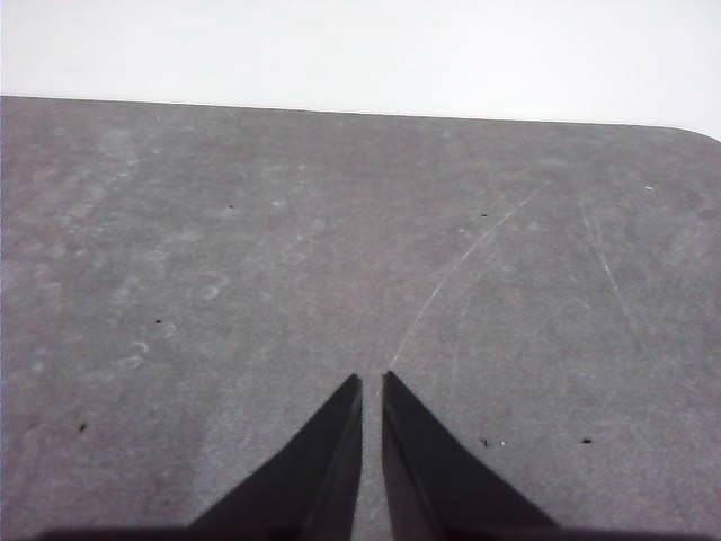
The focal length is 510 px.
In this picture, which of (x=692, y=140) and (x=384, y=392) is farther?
(x=692, y=140)

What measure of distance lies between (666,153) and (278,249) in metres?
0.535

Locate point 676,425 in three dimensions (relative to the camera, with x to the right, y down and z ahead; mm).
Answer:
(167, 85, 278)

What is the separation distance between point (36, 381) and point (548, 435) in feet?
0.892

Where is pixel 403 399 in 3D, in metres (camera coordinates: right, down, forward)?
(0.007, 0.027, 0.106)

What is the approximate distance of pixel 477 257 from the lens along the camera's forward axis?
0.409 metres

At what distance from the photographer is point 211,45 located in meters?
0.650

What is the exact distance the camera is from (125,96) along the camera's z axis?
68.4 cm

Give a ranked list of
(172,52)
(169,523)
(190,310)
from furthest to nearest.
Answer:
1. (172,52)
2. (190,310)
3. (169,523)

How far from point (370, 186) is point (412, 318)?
20.7 cm

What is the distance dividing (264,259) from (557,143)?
17.60 inches

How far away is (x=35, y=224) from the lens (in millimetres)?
406

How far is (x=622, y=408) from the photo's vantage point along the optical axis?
0.936 ft

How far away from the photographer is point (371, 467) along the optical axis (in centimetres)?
24.4

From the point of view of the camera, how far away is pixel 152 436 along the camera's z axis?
0.815 feet

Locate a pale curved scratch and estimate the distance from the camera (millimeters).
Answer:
[466,255], 411 millimeters

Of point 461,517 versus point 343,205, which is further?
point 343,205

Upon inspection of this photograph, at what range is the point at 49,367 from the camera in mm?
280
